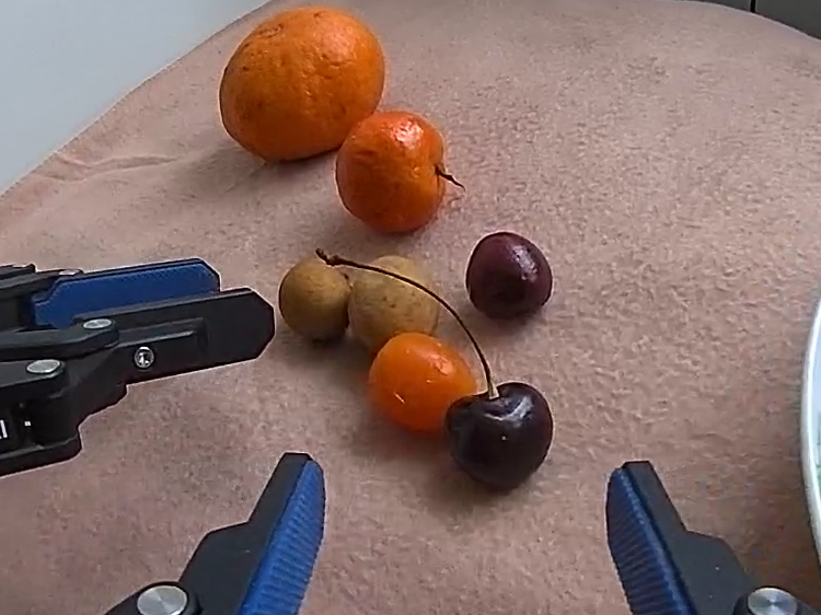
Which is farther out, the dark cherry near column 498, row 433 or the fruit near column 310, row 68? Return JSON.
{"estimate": "fruit"}
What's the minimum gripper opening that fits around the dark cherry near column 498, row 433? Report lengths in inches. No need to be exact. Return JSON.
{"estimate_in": 1}
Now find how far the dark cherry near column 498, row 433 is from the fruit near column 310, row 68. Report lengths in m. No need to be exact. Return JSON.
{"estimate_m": 0.17}
